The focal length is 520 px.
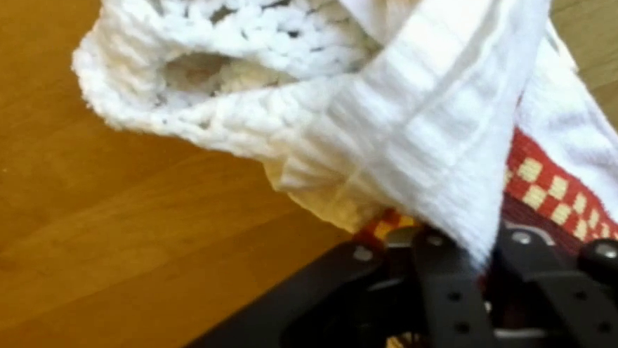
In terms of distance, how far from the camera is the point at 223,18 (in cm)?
14.5

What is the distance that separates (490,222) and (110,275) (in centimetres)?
24.1

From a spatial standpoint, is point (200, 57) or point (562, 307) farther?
point (200, 57)

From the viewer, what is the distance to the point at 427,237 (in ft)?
0.417

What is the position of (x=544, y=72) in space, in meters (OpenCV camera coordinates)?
(0.078, -0.034, 0.164)

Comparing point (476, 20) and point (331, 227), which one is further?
point (331, 227)

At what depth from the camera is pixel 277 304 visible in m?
0.104

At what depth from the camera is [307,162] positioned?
14.3 cm

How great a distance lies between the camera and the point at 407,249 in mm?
129

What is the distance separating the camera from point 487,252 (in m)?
0.123

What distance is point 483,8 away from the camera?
0.396ft

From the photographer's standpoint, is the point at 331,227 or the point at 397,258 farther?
the point at 331,227

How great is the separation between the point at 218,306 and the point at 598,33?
246 mm

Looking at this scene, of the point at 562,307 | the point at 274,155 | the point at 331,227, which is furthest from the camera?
the point at 331,227

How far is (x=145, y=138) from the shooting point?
0.245 metres

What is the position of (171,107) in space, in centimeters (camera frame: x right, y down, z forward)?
(-4.0, -1.9, 15.5)

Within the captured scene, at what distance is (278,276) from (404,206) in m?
0.177

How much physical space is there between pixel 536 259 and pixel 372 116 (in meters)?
0.051

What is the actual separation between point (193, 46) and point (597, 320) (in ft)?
0.380

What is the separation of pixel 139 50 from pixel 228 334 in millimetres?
85

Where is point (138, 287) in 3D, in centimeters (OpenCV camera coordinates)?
(-9.6, 6.4, 30.7)

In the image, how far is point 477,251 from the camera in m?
0.122

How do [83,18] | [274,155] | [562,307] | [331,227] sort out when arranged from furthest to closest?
[331,227], [83,18], [274,155], [562,307]
